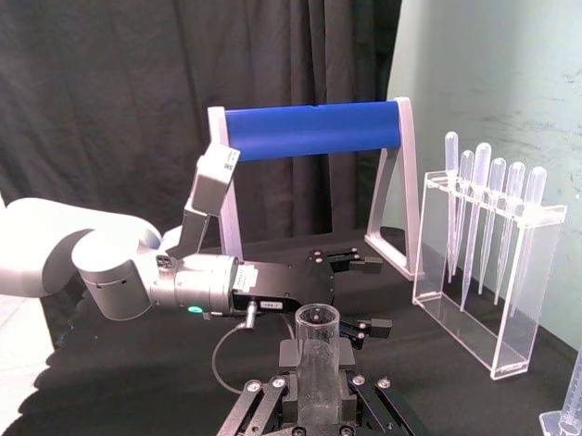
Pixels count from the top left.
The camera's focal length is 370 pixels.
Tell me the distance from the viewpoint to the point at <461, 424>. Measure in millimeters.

Estimated at 333 mm.

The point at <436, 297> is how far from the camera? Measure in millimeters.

I'd say 519 mm.

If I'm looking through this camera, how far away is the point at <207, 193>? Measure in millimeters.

Maybe 266 mm.

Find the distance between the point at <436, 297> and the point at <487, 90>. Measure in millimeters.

Around 594 mm.

